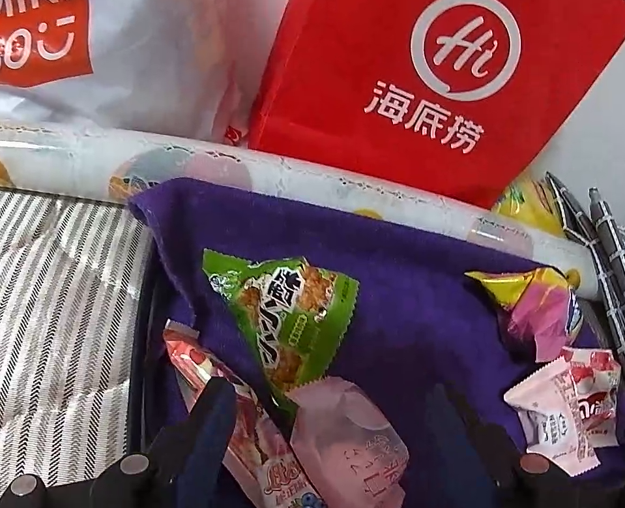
Prompt: How far back from the lens is the spot at column 191, row 249? Roughly is fine.
Response: 8 inches

Prompt: How far back from the lens is the spot at column 337, row 416? Roughly is fine.
Response: 6 inches

Prompt: How far back from the lens is the spot at column 262, row 45? Roughly is fine.
Response: 13 inches

Prompt: How far back from the lens is the spot at column 236, row 265? Roughly is fine.
Response: 8 inches

